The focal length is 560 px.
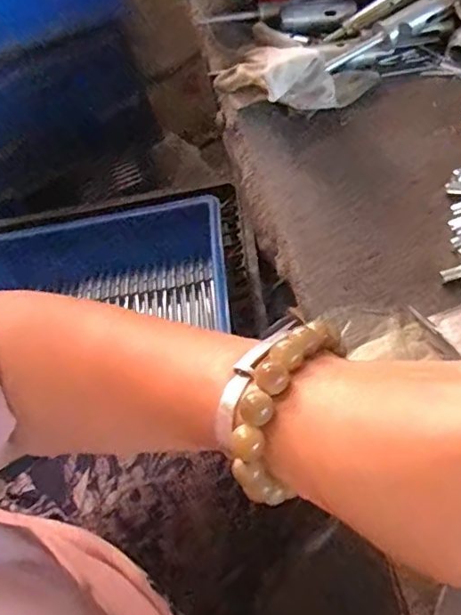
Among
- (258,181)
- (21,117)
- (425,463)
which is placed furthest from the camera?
(21,117)

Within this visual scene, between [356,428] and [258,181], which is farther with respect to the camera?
[258,181]

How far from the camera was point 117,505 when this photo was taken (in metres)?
0.475

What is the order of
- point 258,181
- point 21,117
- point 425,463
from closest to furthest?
1. point 425,463
2. point 258,181
3. point 21,117

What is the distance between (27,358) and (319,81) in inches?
11.65

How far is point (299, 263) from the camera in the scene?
1.257 feet

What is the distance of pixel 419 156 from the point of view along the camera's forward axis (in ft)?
1.362

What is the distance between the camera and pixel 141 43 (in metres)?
1.090

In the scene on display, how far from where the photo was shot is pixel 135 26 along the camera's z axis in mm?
1036

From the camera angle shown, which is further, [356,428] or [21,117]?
[21,117]

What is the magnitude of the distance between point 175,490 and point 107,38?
70.8 centimetres

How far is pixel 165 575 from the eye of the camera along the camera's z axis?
0.461 meters

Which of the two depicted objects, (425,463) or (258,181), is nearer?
(425,463)

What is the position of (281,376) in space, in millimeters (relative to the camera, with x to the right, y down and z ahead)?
(18, 23, 204)

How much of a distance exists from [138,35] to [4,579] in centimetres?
102.7

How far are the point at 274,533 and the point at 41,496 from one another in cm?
19.8

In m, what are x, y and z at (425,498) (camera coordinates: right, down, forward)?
(0.061, 0.058, 0.181)

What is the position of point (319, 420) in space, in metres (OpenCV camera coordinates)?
(0.030, 0.037, 0.195)

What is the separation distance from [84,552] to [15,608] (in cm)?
16.6

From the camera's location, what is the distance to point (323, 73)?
41.5 cm

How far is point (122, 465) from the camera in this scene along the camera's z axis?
49.1 centimetres

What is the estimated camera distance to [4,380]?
287 mm

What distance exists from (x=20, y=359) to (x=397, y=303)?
22.9cm
